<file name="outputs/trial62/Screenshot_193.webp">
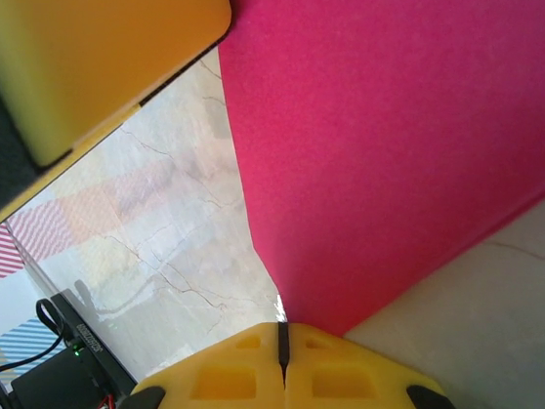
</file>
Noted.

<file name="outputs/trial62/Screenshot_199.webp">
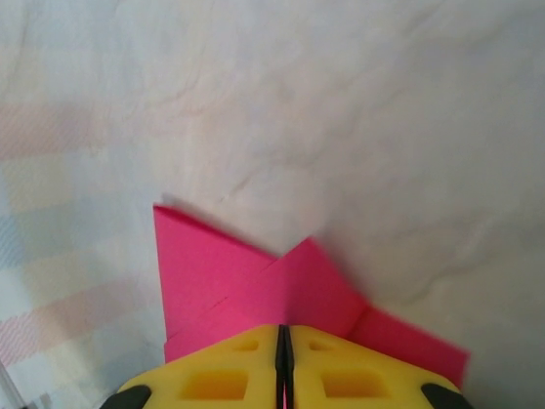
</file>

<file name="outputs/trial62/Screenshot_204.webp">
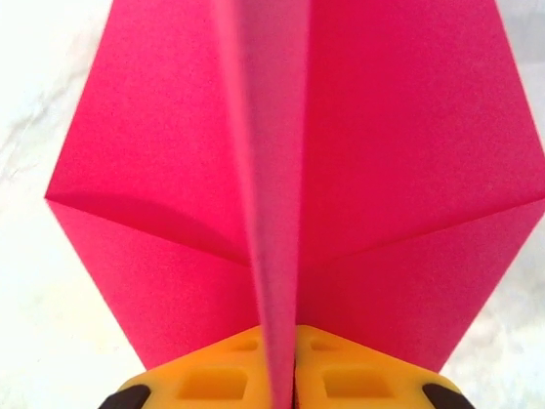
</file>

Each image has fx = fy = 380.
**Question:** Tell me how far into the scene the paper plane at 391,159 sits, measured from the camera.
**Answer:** 86 millimeters

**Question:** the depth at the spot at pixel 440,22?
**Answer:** 83 millimeters

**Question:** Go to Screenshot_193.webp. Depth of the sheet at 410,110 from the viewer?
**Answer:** 49 millimeters

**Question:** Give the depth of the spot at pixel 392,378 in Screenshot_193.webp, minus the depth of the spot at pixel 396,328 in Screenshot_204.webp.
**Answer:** -27 millimeters

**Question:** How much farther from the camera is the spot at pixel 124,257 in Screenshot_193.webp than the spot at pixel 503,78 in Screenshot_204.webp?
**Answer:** 90 millimeters

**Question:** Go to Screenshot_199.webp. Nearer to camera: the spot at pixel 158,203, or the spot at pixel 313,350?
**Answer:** The spot at pixel 313,350

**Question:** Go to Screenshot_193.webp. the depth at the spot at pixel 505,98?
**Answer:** 41 millimeters

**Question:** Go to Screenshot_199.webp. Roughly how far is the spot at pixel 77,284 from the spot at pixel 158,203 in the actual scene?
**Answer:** 119 millimeters

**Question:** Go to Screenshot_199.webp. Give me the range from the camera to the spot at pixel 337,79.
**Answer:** 69 millimeters

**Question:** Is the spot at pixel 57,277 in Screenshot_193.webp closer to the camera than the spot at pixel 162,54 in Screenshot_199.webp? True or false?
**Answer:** False

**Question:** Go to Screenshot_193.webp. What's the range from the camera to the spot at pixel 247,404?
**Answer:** 58 millimeters

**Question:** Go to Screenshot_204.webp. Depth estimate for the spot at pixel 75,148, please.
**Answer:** 94 millimeters

